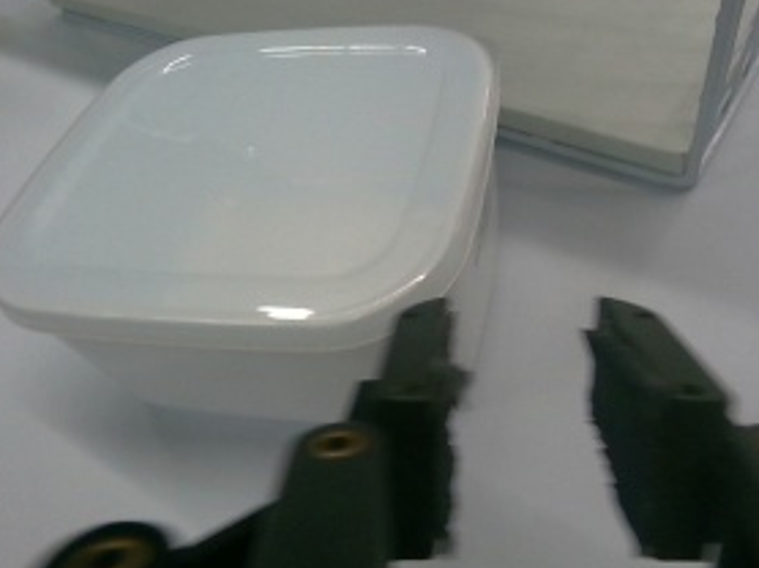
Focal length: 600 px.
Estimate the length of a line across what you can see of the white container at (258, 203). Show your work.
Real size ≈ 12.1 cm
Opposite edges: (240, 36), (240, 413)
Size in the image = 413 - 36 = 377 px
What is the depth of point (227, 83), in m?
0.181
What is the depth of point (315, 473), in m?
0.064
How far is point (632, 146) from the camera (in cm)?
21.2
